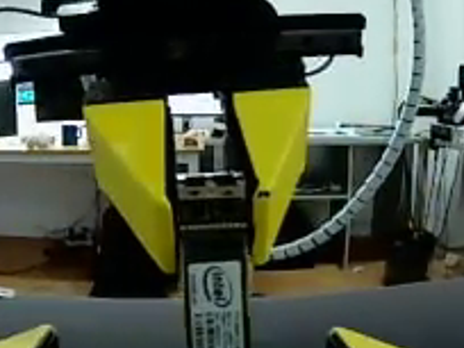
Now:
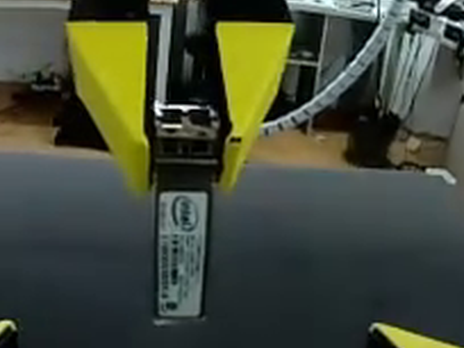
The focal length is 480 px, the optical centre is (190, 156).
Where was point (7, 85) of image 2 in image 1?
[40, 241]
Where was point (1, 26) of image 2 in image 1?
[30, 181]
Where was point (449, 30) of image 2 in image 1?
out of view
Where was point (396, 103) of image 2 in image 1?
[429, 221]
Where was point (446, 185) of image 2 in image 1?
out of view
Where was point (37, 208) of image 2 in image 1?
out of view
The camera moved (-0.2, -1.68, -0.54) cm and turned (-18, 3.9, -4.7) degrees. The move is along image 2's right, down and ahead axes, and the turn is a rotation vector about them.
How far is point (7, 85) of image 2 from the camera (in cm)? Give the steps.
Same point in image 1: (40, 241)
Lens distortion: too large to triangulate
Estimated depth ≈ 296.8 cm
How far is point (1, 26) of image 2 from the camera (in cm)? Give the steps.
Same point in image 1: (30, 181)
Lens distortion: too large to triangulate
Estimated depth ≈ 277.1 cm
